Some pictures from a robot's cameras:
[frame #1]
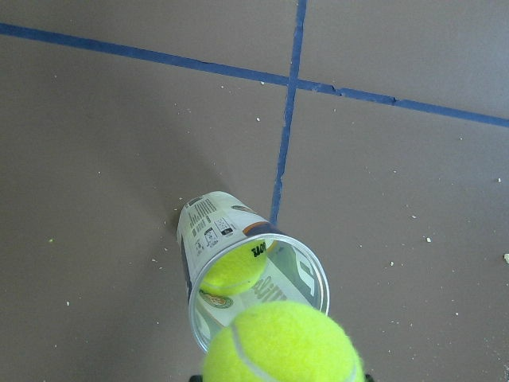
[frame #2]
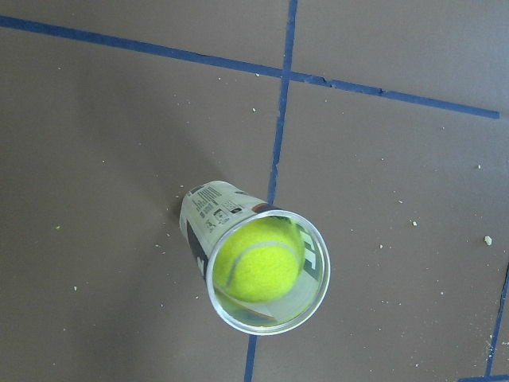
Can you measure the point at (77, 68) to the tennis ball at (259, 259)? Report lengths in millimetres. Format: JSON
{"result_mm": 269}

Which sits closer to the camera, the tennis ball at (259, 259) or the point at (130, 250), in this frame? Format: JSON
{"result": "tennis ball at (259, 259)"}

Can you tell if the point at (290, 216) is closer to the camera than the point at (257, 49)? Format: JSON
{"result": true}

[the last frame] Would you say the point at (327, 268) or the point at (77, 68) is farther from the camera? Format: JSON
{"result": "point at (77, 68)"}

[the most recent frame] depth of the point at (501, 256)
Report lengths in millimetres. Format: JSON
{"result_mm": 542}

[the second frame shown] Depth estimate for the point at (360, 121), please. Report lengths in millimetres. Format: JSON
{"result_mm": 448}

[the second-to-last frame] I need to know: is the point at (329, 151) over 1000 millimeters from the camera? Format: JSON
{"result": false}

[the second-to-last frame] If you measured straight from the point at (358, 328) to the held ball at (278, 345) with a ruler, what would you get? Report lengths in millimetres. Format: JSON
{"result_mm": 349}

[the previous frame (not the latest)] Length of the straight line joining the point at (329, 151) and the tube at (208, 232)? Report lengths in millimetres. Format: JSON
{"result_mm": 227}

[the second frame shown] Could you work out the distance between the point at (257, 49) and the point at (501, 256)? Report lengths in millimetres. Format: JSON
{"result_mm": 460}

